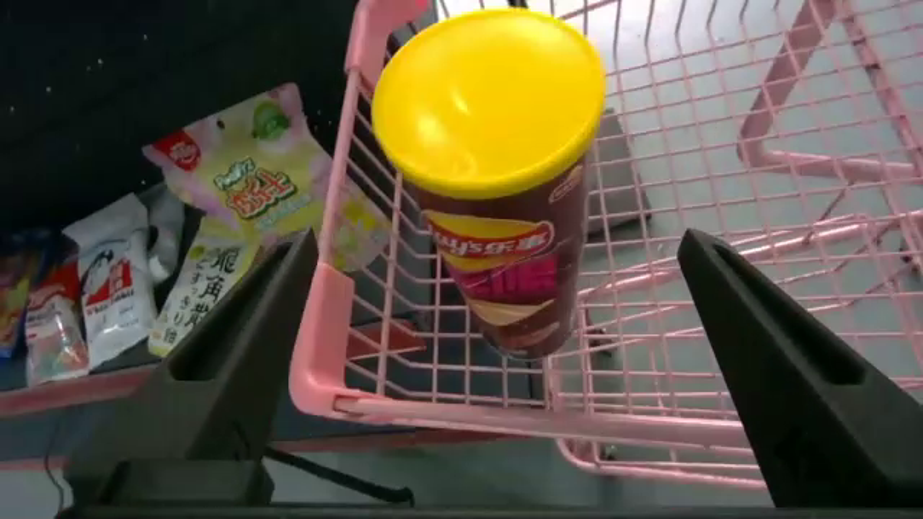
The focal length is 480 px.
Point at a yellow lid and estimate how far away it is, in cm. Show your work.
Position in the image: (492, 87)
Endpoints: (372, 103), (602, 103)
Apparent size = 602 - 372 = 230 px
Physical size ≈ 6.9 cm
Depth = focal length × physical size / apparent size = 480 × 6.9 / 230 = 14.4 cm
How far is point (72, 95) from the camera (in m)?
0.596
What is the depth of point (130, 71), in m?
0.563
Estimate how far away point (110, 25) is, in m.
0.512
